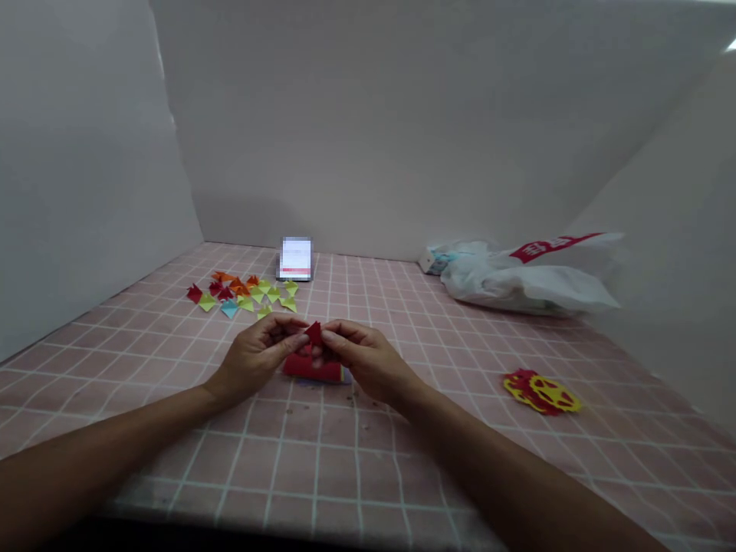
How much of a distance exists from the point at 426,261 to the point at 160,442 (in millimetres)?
653

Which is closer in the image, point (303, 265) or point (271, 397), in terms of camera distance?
point (271, 397)

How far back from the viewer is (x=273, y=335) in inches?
10.49

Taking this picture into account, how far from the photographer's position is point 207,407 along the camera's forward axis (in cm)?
19.8

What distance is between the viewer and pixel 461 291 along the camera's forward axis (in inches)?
22.01

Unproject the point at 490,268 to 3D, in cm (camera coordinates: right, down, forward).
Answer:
(25.0, -2.0, 58.5)

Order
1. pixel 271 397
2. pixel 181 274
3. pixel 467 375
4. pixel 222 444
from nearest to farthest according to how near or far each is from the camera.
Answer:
pixel 222 444 → pixel 271 397 → pixel 467 375 → pixel 181 274

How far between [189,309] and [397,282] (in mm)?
457

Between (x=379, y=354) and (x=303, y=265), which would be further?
(x=303, y=265)

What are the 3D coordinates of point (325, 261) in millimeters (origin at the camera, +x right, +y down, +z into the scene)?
(-119, -53, 649)

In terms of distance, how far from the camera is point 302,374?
29.6cm

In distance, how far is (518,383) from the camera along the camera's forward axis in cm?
40.0

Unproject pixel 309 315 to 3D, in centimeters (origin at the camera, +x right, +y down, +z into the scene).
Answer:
(-10.8, 9.8, 42.7)

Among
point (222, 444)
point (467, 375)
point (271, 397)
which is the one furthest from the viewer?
point (467, 375)

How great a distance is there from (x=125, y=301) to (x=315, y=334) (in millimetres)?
378

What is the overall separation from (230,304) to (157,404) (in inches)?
9.45

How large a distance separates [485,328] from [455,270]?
0.607 feet

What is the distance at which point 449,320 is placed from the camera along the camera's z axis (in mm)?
512

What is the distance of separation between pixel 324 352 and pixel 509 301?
0.424 m

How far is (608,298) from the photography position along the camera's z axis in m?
0.513

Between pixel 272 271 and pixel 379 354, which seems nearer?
pixel 379 354

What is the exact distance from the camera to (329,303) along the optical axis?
1.559 ft

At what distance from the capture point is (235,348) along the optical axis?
22.1 centimetres
